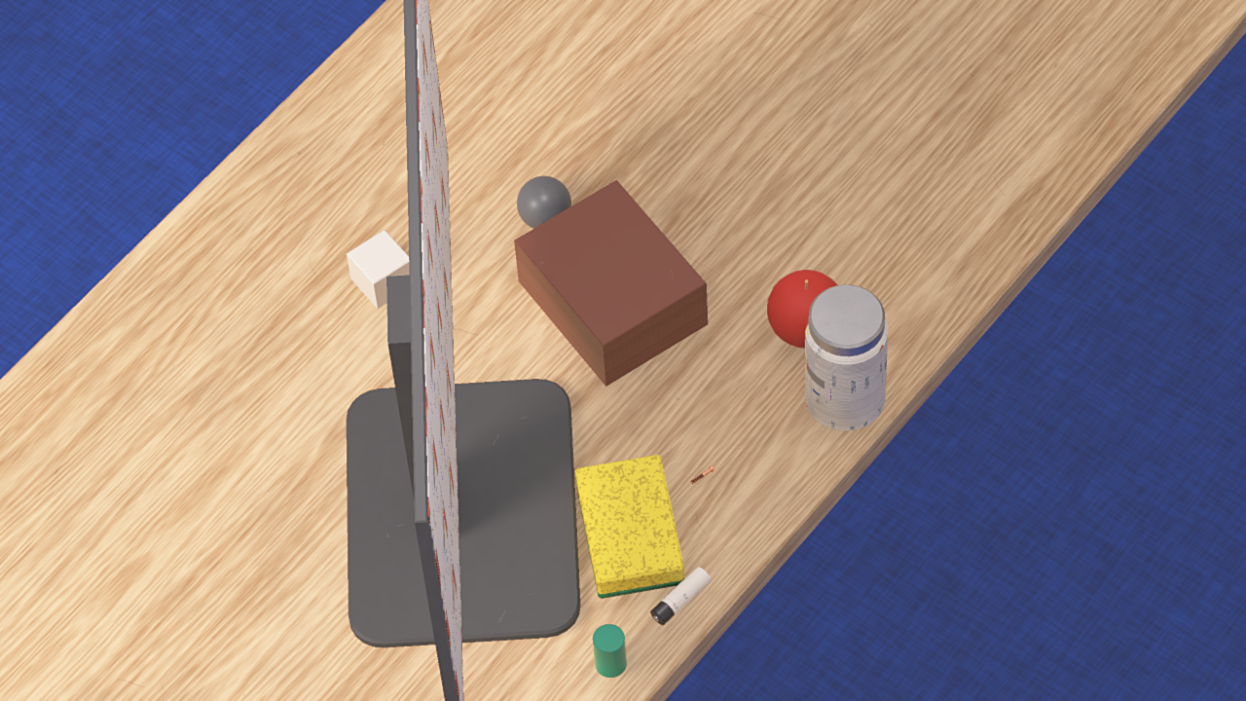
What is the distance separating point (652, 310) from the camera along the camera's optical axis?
2841mm

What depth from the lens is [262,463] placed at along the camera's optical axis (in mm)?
2849

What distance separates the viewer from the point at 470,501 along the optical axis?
9.227 ft

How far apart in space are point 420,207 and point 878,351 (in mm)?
457

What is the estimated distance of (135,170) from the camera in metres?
3.867

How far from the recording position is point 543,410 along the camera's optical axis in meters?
2.853

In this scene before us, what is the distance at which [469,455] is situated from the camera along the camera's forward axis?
2834 millimetres

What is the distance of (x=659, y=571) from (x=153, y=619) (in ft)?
1.227

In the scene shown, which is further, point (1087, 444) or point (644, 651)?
point (1087, 444)

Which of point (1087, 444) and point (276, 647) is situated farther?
point (1087, 444)

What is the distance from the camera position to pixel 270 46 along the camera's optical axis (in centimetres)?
394.7

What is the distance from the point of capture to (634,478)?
2799 millimetres

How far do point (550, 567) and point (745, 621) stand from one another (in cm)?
80.1

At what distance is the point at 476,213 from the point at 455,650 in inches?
21.03

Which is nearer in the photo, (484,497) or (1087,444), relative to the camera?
(484,497)

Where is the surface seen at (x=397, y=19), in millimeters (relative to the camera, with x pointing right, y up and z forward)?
(-183, 268, 3072)

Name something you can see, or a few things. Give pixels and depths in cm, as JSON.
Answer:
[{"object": "block", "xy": [377, 266], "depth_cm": 289.8}, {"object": "battery", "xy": [680, 596], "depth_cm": 275.8}]

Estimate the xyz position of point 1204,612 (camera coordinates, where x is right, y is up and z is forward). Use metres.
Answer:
(0.544, -0.245, 3.543)
